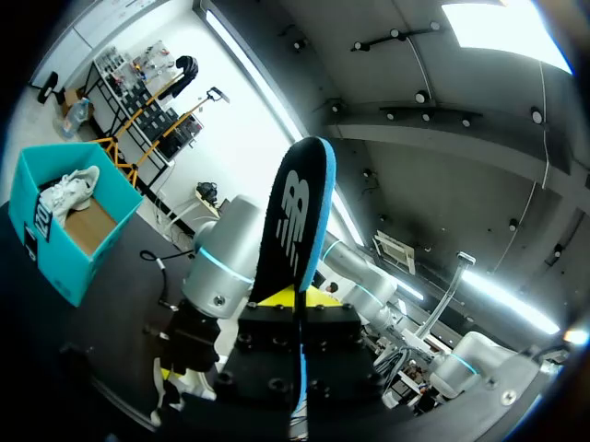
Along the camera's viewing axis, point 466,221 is 2.5 meters out.
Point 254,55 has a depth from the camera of 2.3 meters.
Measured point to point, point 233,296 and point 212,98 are 2.5 meters apart.
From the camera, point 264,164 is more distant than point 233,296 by 3.1 meters.
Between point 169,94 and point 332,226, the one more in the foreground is point 169,94.
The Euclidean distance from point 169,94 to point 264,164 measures 2.1 meters.
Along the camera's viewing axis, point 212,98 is 1.9 meters out.
